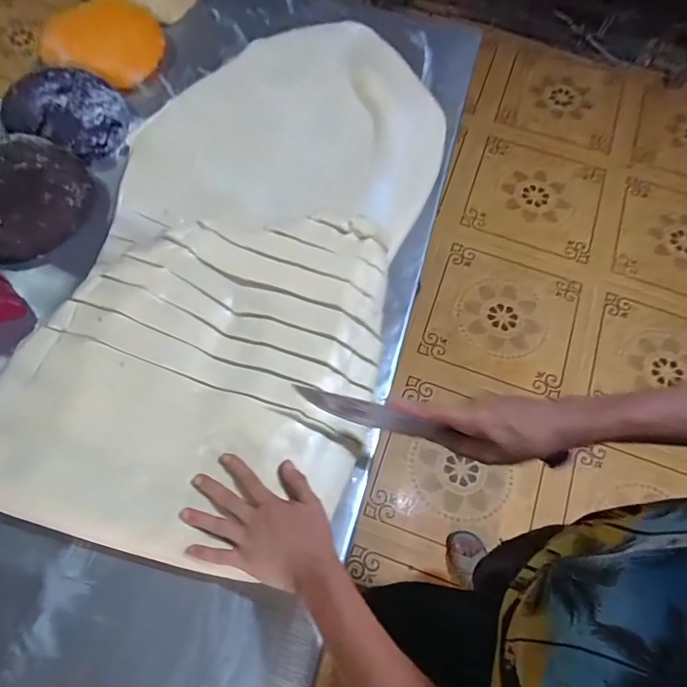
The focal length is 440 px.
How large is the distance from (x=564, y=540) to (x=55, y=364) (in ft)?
2.190

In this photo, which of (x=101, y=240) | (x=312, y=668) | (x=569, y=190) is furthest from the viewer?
(x=569, y=190)

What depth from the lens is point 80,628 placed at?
1.498 feet

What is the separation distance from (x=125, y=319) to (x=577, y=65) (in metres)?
2.235

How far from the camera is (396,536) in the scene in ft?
4.195

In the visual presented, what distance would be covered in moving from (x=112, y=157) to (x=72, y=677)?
2.538 feet

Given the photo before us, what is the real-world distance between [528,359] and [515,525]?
567 millimetres

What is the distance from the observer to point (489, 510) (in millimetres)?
1310

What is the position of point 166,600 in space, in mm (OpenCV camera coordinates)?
(-219, 319, 482)

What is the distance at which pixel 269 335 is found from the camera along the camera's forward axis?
0.609m

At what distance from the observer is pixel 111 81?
2.710 ft

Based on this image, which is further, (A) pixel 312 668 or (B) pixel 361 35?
(B) pixel 361 35

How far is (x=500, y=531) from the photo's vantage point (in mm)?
1278

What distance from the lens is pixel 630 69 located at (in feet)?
6.954

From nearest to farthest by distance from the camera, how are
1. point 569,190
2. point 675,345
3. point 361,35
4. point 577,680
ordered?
point 577,680
point 361,35
point 675,345
point 569,190

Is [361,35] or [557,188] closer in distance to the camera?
[361,35]

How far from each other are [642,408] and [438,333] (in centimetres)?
116.2

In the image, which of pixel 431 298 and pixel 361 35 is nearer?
pixel 361 35

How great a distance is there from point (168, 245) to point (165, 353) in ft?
0.542

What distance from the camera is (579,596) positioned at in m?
0.392

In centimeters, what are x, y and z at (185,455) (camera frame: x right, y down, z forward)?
(-20.6, 14.9, 53.7)

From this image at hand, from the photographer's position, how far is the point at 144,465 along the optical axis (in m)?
0.531

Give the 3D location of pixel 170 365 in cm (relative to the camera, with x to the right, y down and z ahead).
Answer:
(-23.5, 3.5, 57.5)
